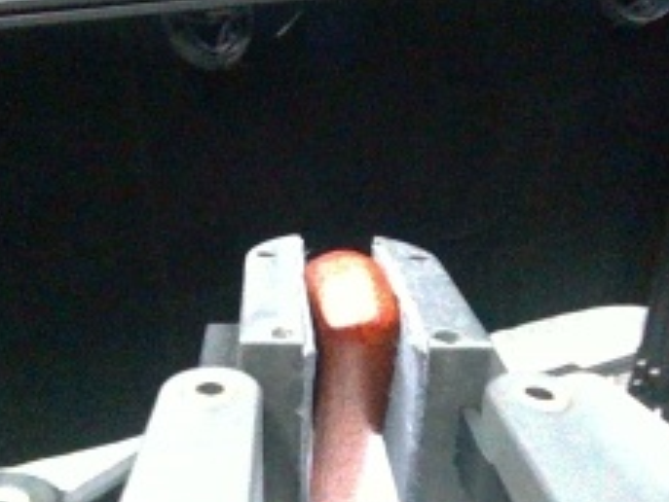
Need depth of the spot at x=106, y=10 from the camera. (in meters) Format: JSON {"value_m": 0.784}
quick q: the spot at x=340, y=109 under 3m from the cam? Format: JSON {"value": true}
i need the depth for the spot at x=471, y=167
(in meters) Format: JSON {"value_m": 1.237}
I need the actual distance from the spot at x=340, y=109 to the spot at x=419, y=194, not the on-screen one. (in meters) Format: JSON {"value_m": 0.244}
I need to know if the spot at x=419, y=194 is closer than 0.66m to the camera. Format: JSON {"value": false}
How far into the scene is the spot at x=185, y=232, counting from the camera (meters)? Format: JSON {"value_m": 1.066}
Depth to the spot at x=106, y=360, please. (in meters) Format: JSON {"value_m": 1.115}
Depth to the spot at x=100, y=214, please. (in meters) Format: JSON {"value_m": 0.996}
